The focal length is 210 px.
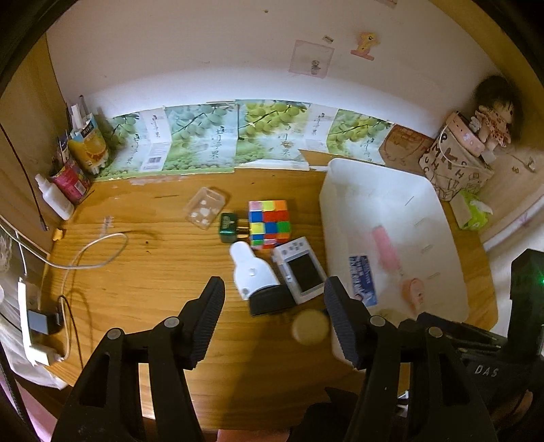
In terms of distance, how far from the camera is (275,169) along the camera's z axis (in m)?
0.406

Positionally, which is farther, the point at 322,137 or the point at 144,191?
the point at 322,137

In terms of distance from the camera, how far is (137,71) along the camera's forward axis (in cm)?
24.9

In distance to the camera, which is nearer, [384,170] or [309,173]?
[384,170]

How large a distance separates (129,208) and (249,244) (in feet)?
0.804

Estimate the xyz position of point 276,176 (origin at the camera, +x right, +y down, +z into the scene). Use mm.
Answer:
(8, -99, 398)

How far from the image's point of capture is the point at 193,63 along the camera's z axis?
268mm

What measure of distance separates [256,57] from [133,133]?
1.064 feet

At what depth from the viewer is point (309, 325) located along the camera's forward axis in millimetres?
260

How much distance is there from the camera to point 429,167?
18.08 inches

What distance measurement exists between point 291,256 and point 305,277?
0.036 meters

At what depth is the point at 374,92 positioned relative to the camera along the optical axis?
333mm

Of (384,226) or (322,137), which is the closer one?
(384,226)

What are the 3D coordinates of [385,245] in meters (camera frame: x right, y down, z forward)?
(0.209, 0.034, 0.349)

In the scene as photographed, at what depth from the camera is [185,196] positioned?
0.354 metres

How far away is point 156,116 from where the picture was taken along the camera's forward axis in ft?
1.152

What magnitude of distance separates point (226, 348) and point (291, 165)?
351mm

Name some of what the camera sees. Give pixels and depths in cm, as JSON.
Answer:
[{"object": "white bin", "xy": [441, 238], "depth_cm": 30.4}, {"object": "wooden table", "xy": [163, 265], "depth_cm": 29.0}, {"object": "round gold compact", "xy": [310, 327], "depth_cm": 25.9}]
